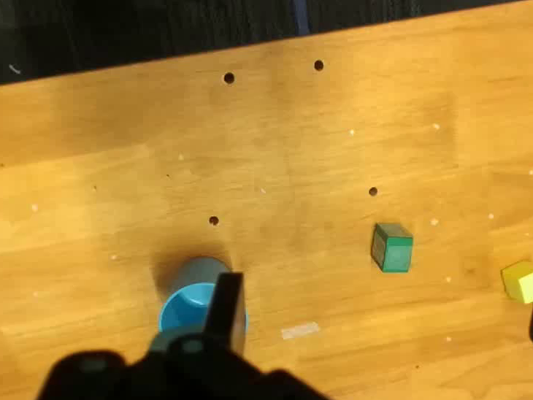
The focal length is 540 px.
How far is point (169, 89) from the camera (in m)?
0.49
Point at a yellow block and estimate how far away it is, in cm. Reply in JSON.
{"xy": [523, 273], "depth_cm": 60.4}
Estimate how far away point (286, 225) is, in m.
0.56
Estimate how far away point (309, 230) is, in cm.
56.4
